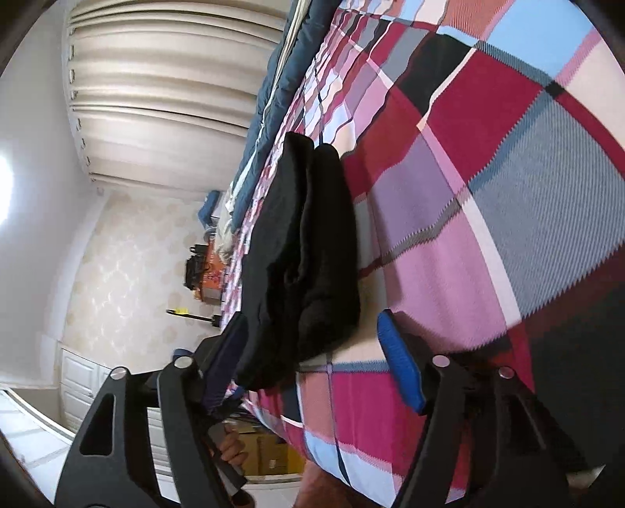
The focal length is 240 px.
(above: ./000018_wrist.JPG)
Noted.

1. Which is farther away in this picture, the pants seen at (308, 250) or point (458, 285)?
pants seen at (308, 250)
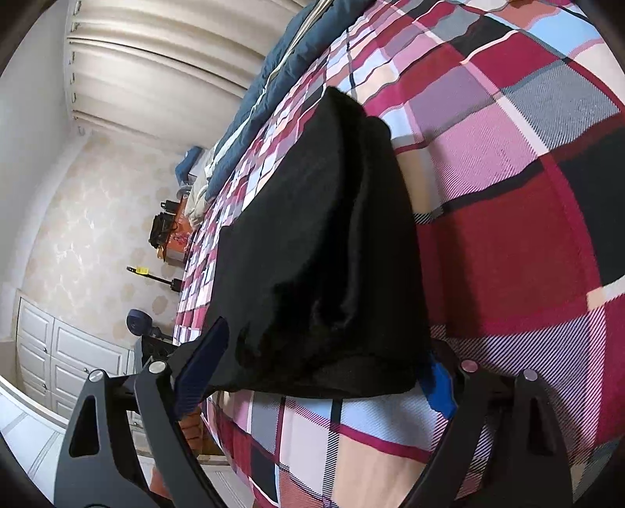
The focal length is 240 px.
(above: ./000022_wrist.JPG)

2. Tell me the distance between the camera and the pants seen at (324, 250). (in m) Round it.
0.12
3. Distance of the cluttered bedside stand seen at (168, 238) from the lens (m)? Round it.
1.86
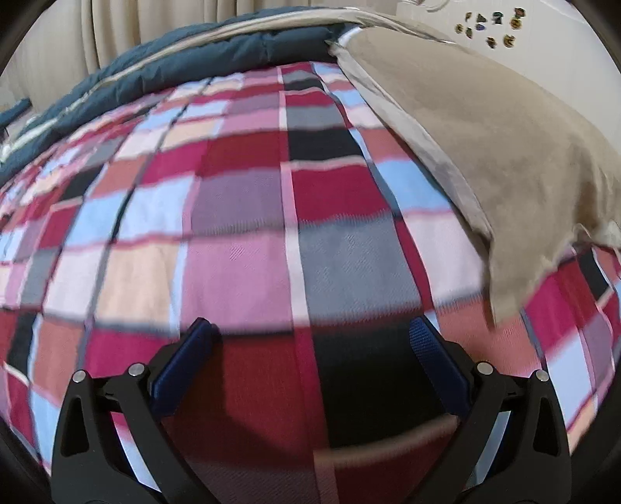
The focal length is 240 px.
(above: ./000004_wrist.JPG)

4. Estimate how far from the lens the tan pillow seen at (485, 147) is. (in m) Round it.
0.11
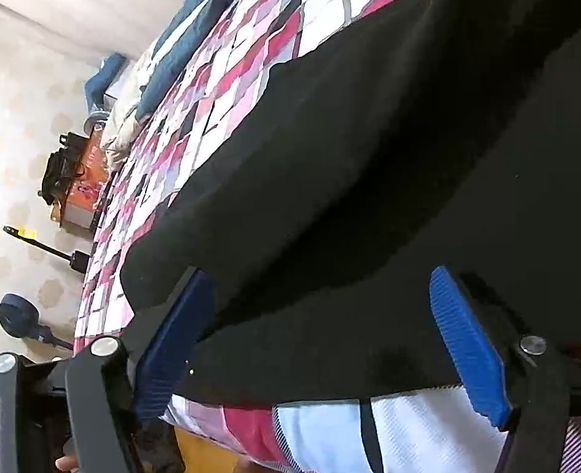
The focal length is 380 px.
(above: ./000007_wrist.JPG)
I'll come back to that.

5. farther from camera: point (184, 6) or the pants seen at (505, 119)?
point (184, 6)
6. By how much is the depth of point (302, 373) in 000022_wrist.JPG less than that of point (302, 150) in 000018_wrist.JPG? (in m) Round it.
0.07
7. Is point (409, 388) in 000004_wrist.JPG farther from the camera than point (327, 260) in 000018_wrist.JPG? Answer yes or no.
no
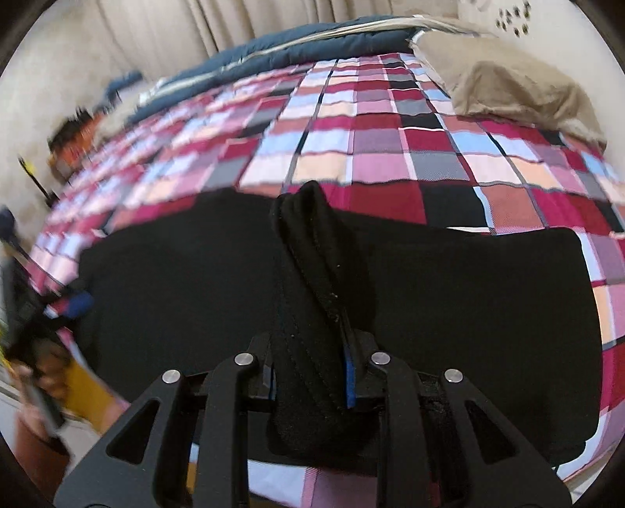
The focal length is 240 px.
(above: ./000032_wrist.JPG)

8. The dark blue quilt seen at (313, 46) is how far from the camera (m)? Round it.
0.60
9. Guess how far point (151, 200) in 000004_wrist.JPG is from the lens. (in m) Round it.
0.16
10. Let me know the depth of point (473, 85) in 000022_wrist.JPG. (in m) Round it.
0.11
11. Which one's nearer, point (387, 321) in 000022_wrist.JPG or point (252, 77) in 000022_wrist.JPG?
point (387, 321) in 000022_wrist.JPG
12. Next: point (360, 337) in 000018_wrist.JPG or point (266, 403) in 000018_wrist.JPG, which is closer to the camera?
point (360, 337) in 000018_wrist.JPG
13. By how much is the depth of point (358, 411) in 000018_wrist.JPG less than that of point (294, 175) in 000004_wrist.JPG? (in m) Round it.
0.04
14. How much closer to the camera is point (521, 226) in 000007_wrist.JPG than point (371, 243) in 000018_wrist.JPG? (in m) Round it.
0.05
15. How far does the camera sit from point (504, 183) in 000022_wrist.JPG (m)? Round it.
0.09
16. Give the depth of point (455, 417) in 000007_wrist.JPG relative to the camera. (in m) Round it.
0.12
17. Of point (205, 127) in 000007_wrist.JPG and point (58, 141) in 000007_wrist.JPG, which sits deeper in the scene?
point (58, 141) in 000007_wrist.JPG
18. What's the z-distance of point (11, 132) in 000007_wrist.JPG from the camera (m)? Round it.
1.97
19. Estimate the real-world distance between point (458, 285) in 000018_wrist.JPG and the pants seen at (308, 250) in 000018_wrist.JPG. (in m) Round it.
0.09
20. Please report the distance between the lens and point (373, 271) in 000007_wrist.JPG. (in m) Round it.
0.16
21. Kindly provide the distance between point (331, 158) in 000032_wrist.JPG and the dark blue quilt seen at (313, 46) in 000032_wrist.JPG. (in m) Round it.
0.66
